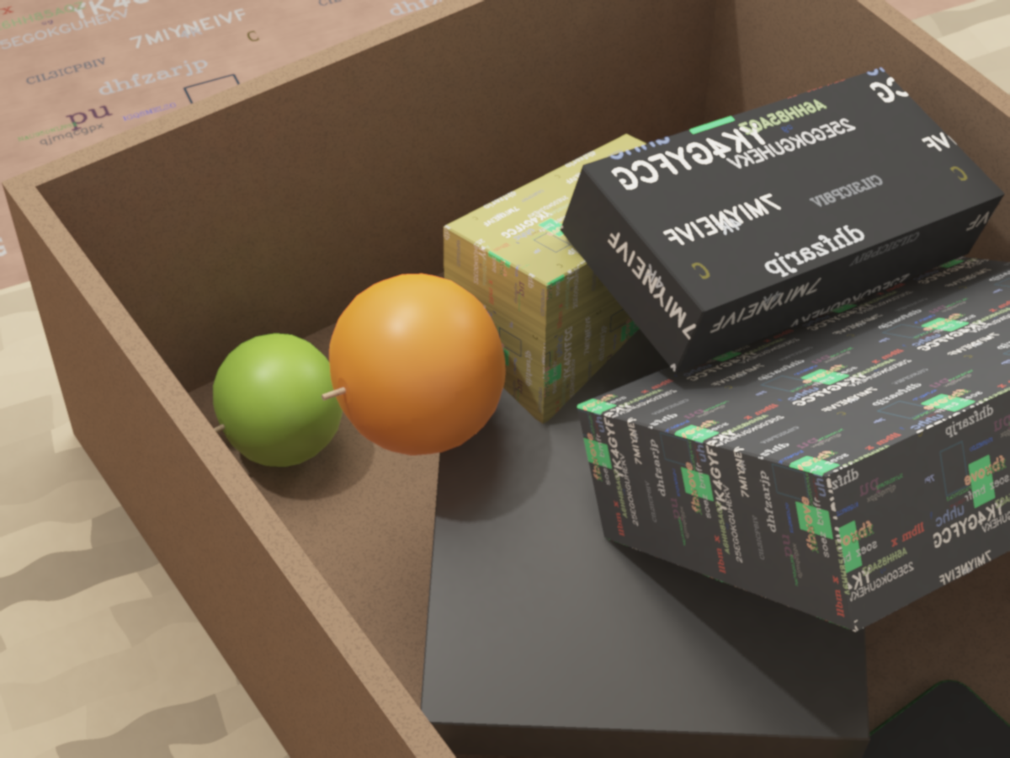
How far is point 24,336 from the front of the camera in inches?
37.99

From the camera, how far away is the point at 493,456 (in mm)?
808

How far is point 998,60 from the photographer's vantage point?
43.72 inches

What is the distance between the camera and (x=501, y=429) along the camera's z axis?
2.670 feet

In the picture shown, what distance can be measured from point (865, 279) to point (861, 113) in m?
0.08

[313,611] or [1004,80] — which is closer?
[313,611]

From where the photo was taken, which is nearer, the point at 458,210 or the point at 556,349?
the point at 556,349

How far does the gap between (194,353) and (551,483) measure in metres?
0.22

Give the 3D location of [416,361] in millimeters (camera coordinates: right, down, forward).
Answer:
(-36, -7, 750)

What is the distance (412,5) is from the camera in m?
2.37

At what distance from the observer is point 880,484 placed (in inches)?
25.71

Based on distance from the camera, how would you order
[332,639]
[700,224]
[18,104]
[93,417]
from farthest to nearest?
[18,104] → [93,417] → [700,224] → [332,639]

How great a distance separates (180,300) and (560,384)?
0.20 m

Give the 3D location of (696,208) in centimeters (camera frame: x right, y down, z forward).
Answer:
(7.9, -7.1, 76.0)

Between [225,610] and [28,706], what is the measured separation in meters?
0.11

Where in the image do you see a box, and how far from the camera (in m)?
(776, 215), 0.769 m

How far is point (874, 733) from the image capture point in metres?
0.79

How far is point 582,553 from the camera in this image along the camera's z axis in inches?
30.89
